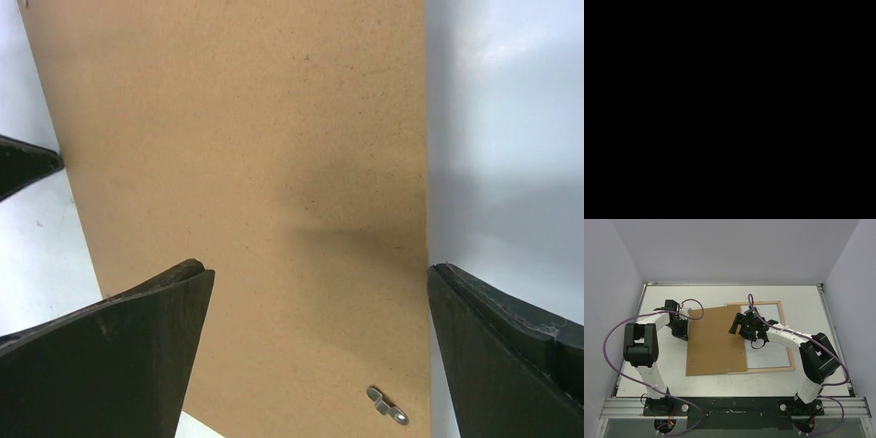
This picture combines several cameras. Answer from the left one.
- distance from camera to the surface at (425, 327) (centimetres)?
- The distance between the lens and the surface at (425, 327) is 17.2 centimetres.
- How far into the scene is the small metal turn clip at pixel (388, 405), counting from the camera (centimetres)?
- The small metal turn clip at pixel (388, 405) has a depth from the camera of 19.7 centimetres.
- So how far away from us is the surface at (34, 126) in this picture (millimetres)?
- The surface at (34, 126) lies at roughly 346 millimetres from the camera.
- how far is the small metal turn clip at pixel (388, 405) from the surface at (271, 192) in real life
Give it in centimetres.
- Taking depth into account, the surface at (271, 192) and the small metal turn clip at pixel (388, 405) are 12.4 centimetres apart.
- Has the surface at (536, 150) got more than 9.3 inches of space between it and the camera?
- nope
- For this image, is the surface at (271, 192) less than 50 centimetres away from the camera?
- yep
